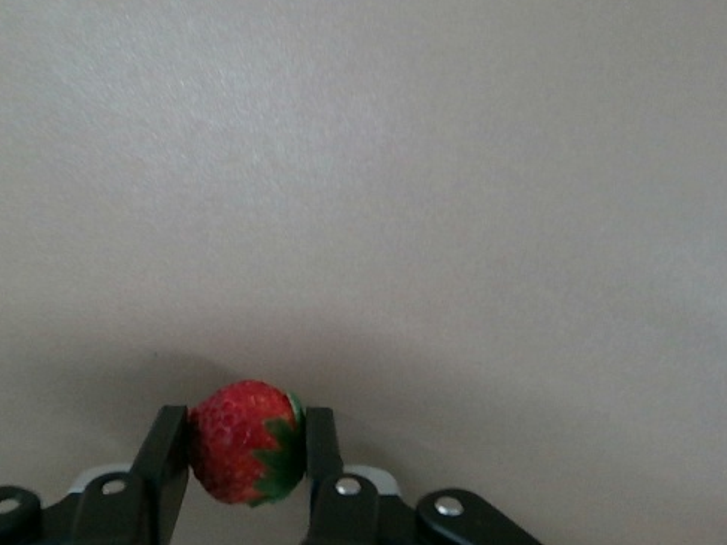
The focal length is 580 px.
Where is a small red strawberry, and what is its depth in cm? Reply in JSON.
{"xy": [248, 436], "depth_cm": 14.4}
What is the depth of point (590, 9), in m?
0.183
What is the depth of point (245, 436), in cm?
14.4
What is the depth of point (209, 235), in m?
0.179
